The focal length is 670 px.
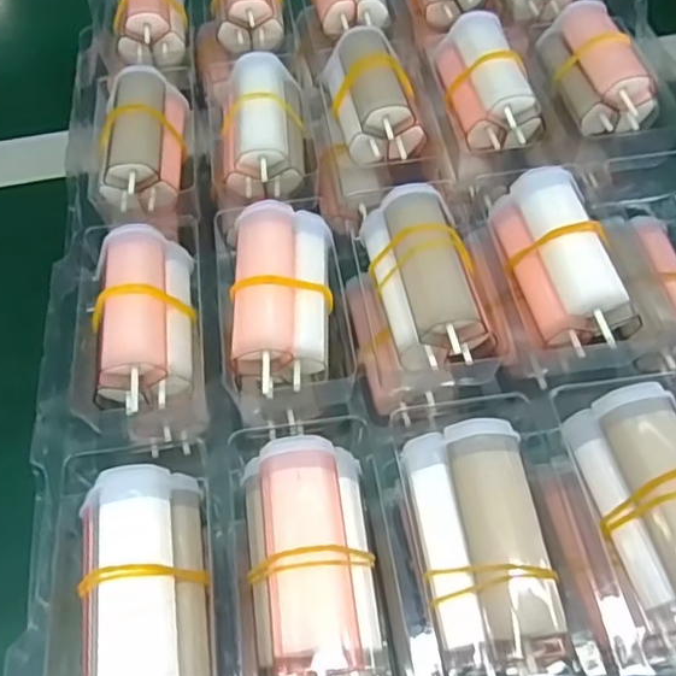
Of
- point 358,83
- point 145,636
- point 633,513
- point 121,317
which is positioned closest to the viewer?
point 145,636

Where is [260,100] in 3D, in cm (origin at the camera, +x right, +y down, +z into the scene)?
(-3.4, -10.4, 29.0)

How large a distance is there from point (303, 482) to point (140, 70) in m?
0.21

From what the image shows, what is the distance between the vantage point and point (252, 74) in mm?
300

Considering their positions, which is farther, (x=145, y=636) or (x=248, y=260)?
(x=248, y=260)

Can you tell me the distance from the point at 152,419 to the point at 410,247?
116 mm

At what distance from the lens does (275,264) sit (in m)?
0.24

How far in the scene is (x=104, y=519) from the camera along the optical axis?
0.19 meters

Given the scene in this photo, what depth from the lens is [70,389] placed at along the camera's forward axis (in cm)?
23.7

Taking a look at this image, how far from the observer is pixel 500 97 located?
28.8 centimetres

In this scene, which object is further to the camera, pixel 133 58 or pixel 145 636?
pixel 133 58

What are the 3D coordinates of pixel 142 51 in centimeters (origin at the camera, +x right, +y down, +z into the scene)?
(-10.1, -14.8, 33.9)

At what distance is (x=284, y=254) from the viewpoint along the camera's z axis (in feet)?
0.79

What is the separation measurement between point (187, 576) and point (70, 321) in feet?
0.36

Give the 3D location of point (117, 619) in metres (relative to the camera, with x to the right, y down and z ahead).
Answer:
(-0.060, 0.076, 0.180)

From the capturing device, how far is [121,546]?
0.19 m

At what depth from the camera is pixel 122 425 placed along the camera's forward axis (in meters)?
0.25

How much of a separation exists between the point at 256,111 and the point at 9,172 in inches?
8.38

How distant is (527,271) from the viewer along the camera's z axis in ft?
0.83

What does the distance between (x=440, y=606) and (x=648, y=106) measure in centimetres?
23.5

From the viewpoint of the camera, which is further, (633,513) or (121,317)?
(121,317)

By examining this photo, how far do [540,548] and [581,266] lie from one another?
0.10 m

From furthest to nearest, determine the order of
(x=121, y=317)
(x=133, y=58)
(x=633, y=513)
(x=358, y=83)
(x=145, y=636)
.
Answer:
1. (x=133, y=58)
2. (x=358, y=83)
3. (x=121, y=317)
4. (x=633, y=513)
5. (x=145, y=636)
